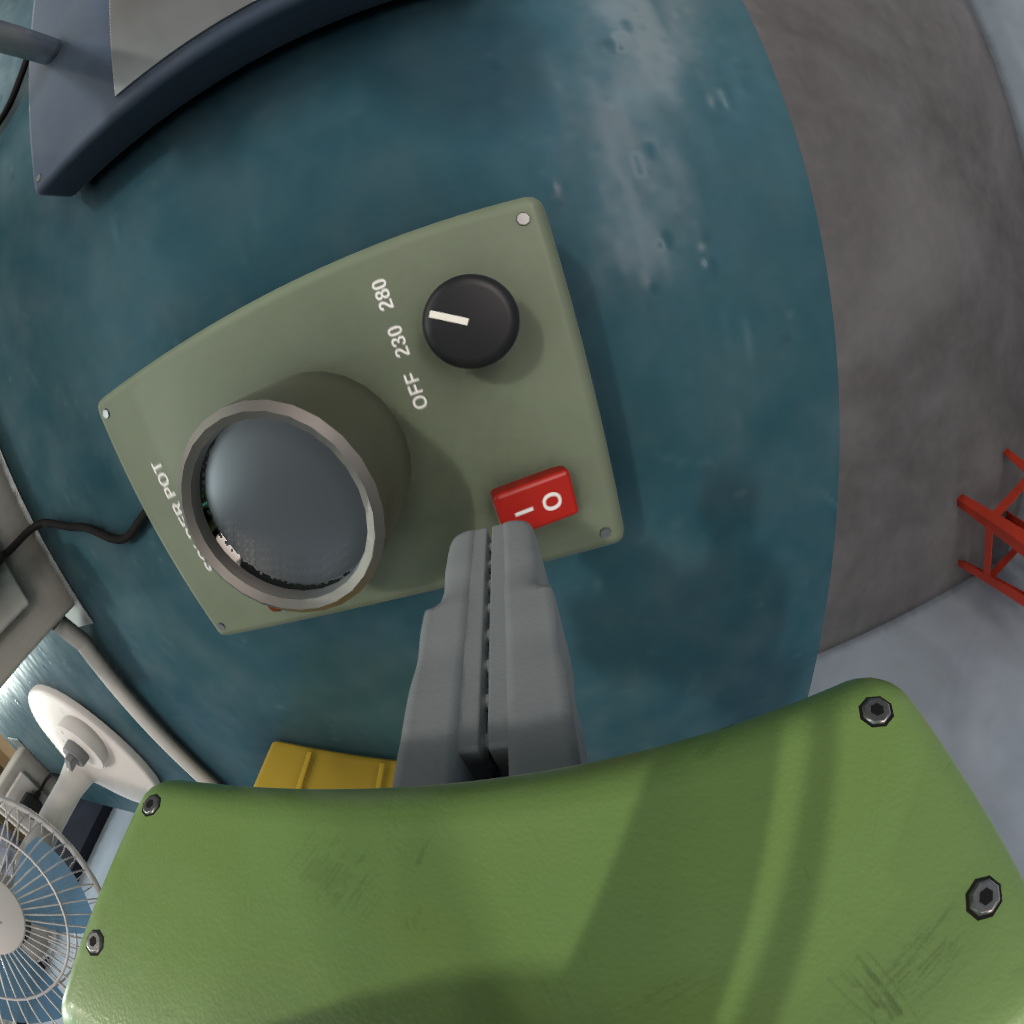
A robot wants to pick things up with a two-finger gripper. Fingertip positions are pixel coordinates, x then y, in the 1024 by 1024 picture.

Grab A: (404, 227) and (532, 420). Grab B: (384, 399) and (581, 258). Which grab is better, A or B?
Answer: A

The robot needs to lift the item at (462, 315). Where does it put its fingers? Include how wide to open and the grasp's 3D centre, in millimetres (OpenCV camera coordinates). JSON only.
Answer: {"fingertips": [[425, 258], [519, 383]], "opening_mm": 50, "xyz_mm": [-12, -58, 133]}

